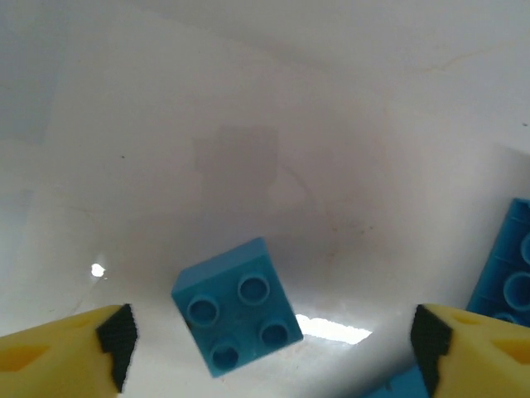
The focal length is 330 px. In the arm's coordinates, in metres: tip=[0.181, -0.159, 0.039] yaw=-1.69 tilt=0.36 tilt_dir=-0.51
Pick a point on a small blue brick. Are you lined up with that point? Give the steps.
Small blue brick: at (236, 317)
Going straight down, the gripper lands at: (268, 311)
Error right in the picture ≈ -0.010 m
Error up in the picture ≈ -0.001 m
Picture right, in the arm's axes = (cos(yaw), sin(yaw)) = (cos(-1.69), sin(-1.69)) = (-0.119, -0.993)
Picture up, in the arm's axes = (-sin(yaw), cos(yaw)) = (0.993, -0.119)
Move = error right * picture right + error up * picture up = -0.010 * (-0.119, -0.993) + (-0.001) * (0.993, -0.119) = (0.000, 0.010) m
Goal = tip + move = (0.181, -0.159) + (0.000, 0.010) = (0.181, -0.149) m
Length of the move = sqrt(0.000^2 + 0.010^2) = 0.010 m
Lined up (within 0.02 m)? 0.010 < 0.02, so yes
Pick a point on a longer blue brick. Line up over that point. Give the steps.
Longer blue brick: at (505, 265)
Going straight down, the gripper lands at: (268, 311)
Error right in the picture ≈ 0.089 m
Error up in the picture ≈ 0.006 m
Picture right, in the arm's axes = (cos(yaw), sin(yaw)) = (cos(-1.69), sin(-1.69)) = (-0.119, -0.993)
Picture up, in the arm's axes = (-sin(yaw), cos(yaw)) = (0.993, -0.119)
Move = error right * picture right + error up * picture up = 0.089 * (-0.119, -0.993) + 0.006 * (0.993, -0.119) = (-0.005, -0.089) m
Goal = tip + move = (0.181, -0.159) + (-0.005, -0.089) = (0.176, -0.248) m
Length of the move = sqrt((-0.005)^2 + (-0.089)^2) = 0.089 m
Lined up before moving (within 0.02 m)? 0.089 >= 0.02, so no
